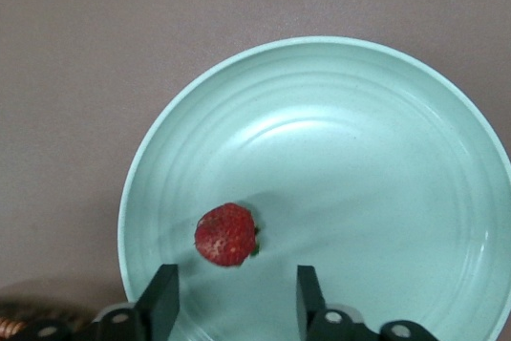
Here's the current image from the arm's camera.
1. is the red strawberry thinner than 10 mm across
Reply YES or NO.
NO.
